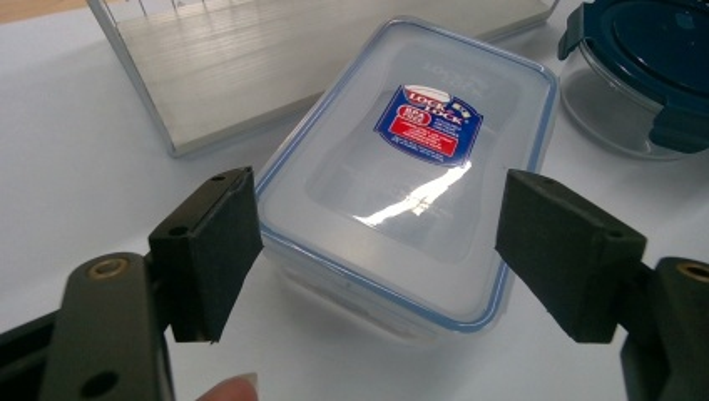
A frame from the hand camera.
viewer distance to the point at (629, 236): 0.073 metres
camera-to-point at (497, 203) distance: 0.177 metres
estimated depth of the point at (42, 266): 0.205 metres
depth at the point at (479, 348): 0.206 metres
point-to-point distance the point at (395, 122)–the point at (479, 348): 0.136 metres
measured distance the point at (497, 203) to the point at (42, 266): 0.251 metres
